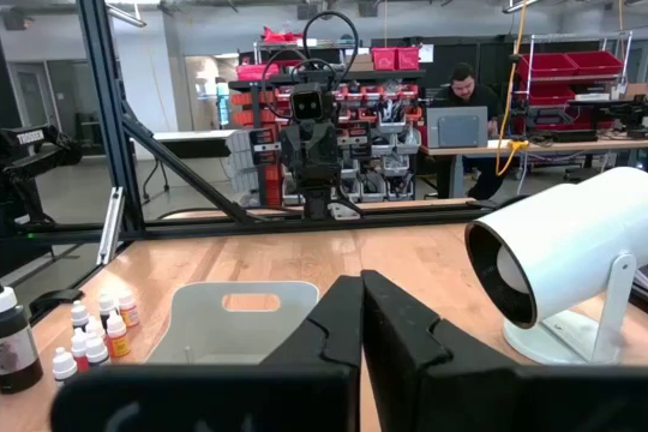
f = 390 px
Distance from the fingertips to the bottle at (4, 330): 0.383 metres.
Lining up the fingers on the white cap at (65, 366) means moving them 0.238 metres left and 0.186 metres down.
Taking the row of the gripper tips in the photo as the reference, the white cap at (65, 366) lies below it.
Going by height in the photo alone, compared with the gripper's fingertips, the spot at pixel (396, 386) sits lower.
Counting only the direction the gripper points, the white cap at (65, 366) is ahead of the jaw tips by 0.180 metres.
